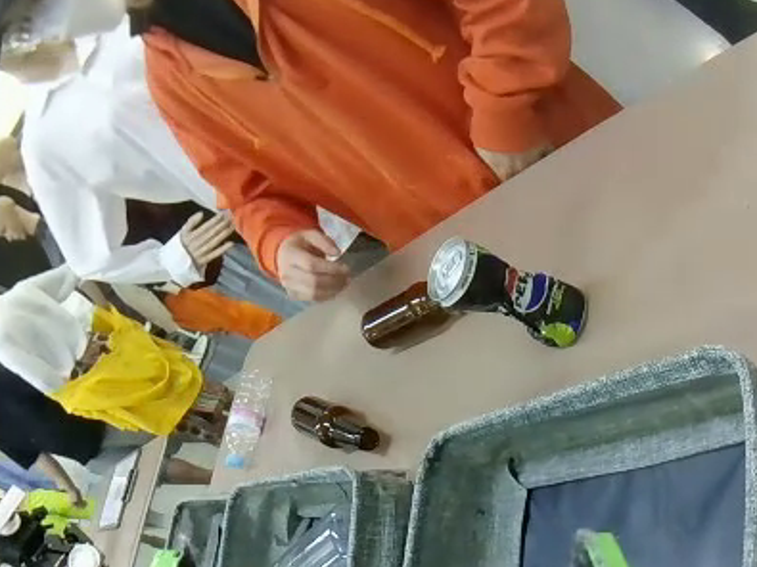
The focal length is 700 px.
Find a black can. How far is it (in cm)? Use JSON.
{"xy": [470, 280], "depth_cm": 51.5}
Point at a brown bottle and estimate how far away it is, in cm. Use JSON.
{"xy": [338, 428], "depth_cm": 81.1}
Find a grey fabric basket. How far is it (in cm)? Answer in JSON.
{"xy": [265, 514], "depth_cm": 84.3}
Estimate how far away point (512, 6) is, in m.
0.61
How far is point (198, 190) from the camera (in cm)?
127.0
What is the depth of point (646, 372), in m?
0.38
